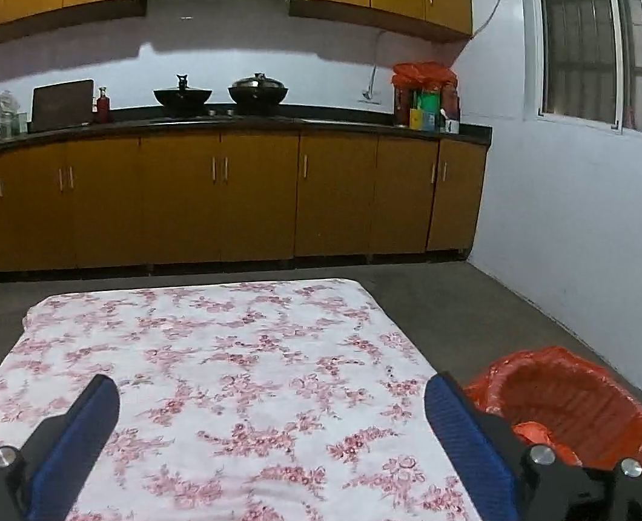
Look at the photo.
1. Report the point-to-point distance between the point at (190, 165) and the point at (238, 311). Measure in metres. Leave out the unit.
1.28
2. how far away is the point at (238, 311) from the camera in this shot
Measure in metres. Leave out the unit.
0.53
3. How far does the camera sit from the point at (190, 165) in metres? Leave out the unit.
1.60
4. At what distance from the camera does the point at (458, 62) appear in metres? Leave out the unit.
2.14
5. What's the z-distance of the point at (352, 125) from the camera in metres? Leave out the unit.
1.76
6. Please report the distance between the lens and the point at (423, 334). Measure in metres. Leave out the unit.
1.46
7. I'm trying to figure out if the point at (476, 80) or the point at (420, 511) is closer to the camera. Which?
point at (420, 511)
